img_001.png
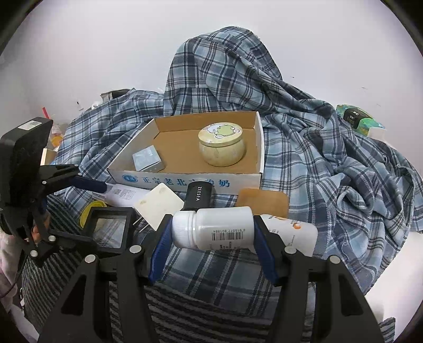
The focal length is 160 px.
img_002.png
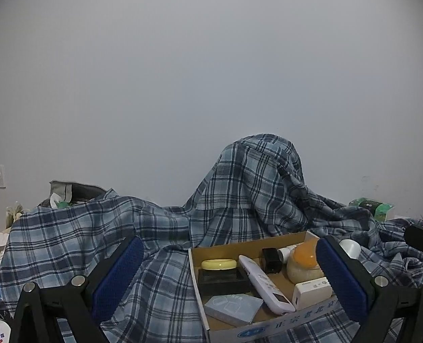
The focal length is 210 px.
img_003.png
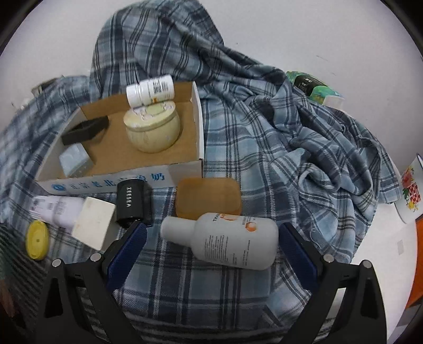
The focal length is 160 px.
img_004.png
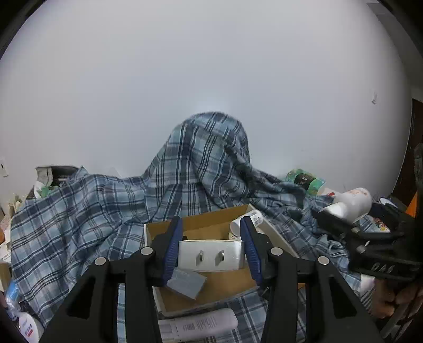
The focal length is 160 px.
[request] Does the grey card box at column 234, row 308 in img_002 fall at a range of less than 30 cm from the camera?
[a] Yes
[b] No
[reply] a
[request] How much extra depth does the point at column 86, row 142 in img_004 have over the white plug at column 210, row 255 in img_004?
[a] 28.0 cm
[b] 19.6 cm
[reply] a
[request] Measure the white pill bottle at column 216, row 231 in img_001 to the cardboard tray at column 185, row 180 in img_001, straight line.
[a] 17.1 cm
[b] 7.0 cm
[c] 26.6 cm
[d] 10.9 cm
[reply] d
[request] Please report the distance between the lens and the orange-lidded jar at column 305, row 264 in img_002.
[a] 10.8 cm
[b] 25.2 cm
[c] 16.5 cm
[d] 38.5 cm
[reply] b
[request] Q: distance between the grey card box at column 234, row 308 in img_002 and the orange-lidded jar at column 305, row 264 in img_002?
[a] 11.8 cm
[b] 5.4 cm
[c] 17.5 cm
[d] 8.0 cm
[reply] a
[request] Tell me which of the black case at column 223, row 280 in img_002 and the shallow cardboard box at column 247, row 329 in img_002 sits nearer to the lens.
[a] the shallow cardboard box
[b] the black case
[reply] a
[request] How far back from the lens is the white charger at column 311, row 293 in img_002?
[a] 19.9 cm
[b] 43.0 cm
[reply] a
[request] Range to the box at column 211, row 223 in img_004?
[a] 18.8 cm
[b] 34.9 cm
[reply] b
